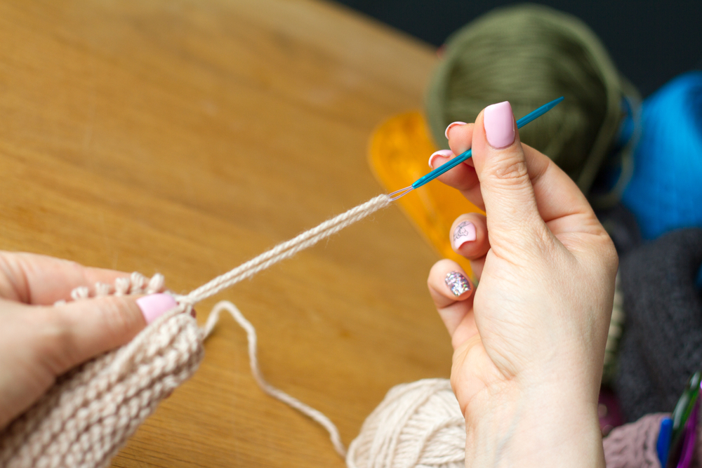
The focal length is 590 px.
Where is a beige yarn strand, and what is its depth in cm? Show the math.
Location: (286, 248)
Endpoints: (179, 301), (389, 198)
Size in pixels = √((389 − 179)² + (301 − 198)²) = 234 px
Actual size ≈ 8.7 cm
Distance = focal length × actual size ÷ size in pixels = 590 × 8.7 ÷ 234 = 21.9 cm
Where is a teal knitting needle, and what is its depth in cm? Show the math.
Location: (469, 152)
Endpoints: (391, 198), (562, 97)
Size in pixels = √((562 − 391)² + (198 − 97)²) = 199 px
Actual size ≈ 7.6 cm
Distance = focal length × actual size ÷ size in pixels = 590 × 7.6 ÷ 199 = 22.5 cm
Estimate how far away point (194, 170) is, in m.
0.307
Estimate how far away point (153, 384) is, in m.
0.182
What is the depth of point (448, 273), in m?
0.239
